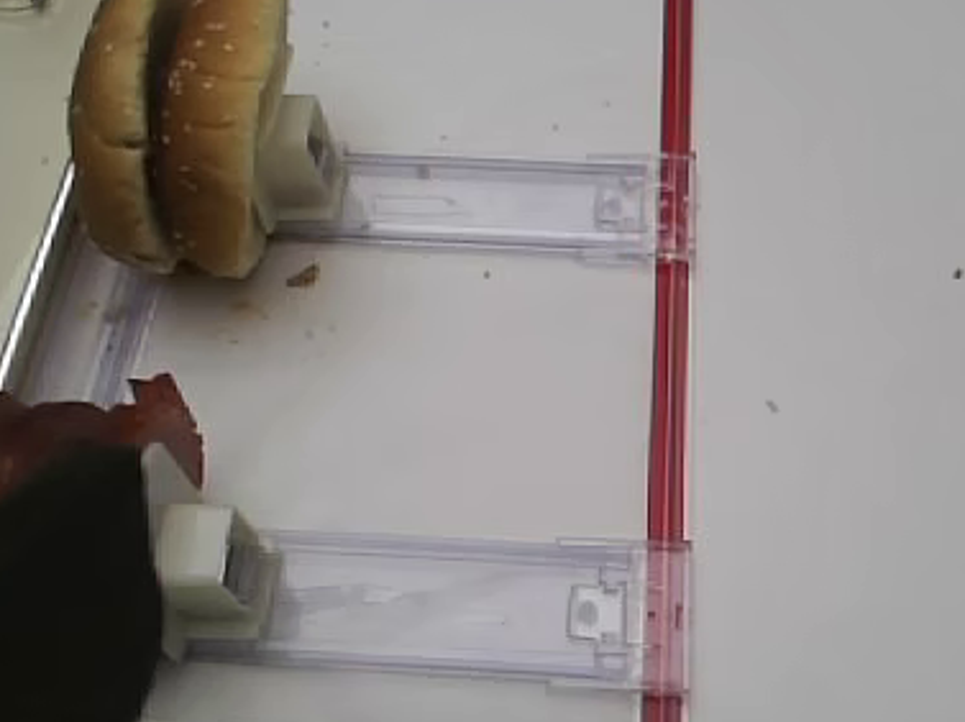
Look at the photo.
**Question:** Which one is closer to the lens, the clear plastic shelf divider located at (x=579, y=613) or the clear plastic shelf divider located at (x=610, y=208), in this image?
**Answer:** clear plastic shelf divider located at (x=579, y=613)

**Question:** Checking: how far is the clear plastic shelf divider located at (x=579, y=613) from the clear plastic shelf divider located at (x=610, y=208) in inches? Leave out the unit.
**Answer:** 5.0

